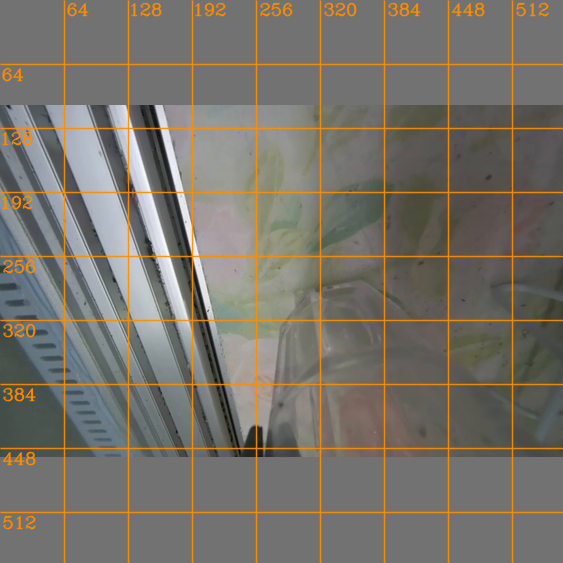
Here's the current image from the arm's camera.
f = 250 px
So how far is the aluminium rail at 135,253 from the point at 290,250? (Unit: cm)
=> About 9.0 cm.
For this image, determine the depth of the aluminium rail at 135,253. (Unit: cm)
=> About 14.5 cm.
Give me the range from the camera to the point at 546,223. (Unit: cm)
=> About 13.4 cm.
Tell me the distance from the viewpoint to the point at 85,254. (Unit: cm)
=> About 14.5 cm.
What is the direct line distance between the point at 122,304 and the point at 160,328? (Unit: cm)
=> About 2.8 cm.
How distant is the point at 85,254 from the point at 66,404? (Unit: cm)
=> About 13.4 cm.
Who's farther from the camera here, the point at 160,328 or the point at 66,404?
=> The point at 66,404.
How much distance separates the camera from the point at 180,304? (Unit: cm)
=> About 15.7 cm.
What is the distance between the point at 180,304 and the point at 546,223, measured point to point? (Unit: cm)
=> About 20.1 cm.
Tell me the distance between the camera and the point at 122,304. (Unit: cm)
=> About 15.9 cm.
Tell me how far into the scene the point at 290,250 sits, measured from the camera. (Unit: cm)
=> About 14.1 cm.
